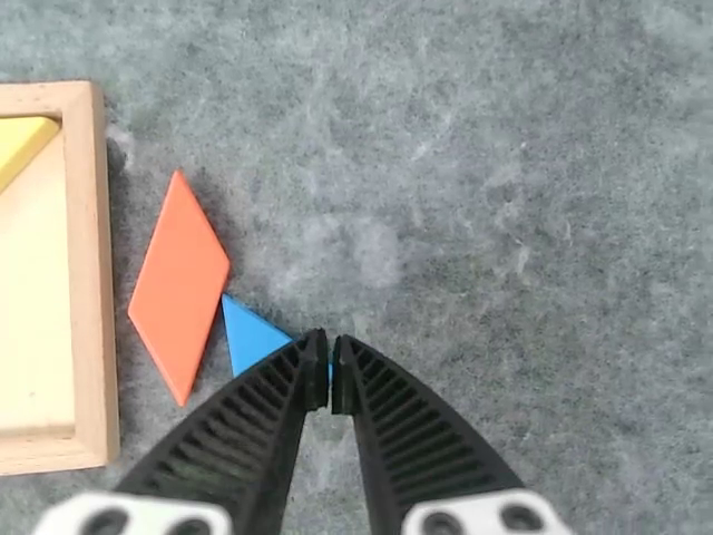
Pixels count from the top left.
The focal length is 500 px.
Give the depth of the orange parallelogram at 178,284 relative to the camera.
16.1 centimeters
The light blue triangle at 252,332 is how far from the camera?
16.2 centimeters
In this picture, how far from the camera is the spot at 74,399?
15.5 centimeters
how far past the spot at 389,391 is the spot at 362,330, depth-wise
6.0 centimeters
